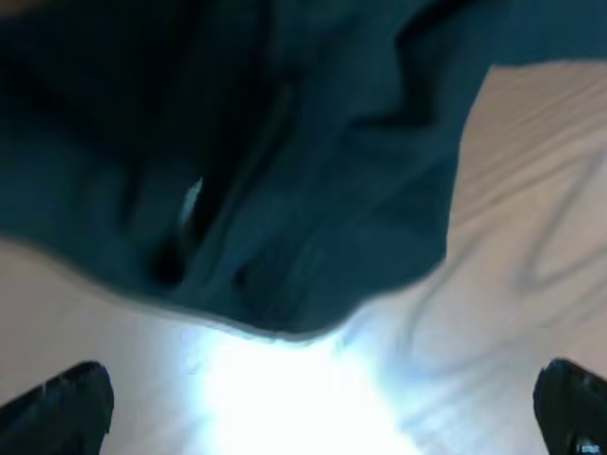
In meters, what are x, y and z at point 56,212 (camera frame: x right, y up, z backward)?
(-0.118, 0.007, -0.231)

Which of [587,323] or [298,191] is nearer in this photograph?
[298,191]

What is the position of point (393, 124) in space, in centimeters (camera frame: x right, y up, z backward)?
(4.9, 5.6, -25.4)

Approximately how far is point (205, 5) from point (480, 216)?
0.640 feet

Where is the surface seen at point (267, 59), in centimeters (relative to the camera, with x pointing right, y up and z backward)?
(-1.7, 8.3, -23.2)

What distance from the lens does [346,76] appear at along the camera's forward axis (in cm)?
23.8

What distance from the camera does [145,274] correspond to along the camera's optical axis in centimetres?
23.7

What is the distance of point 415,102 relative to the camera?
0.255m

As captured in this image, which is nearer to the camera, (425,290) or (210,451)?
(210,451)

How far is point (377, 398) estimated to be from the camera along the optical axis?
278 mm

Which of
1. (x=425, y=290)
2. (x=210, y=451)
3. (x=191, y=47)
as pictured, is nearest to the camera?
(x=191, y=47)

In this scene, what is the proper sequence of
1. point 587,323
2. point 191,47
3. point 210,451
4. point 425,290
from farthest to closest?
point 587,323 > point 425,290 > point 210,451 > point 191,47

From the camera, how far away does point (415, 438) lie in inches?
11.23

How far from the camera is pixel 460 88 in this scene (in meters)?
0.259

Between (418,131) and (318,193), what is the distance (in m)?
0.064

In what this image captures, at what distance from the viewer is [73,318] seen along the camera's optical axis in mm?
237

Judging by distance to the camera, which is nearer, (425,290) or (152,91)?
(152,91)

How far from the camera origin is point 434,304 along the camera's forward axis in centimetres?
28.2

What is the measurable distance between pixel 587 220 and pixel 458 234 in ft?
0.321

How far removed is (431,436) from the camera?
288 mm

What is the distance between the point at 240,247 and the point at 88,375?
14.8 cm

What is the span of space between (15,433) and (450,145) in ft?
0.793

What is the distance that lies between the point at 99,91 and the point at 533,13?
0.247m
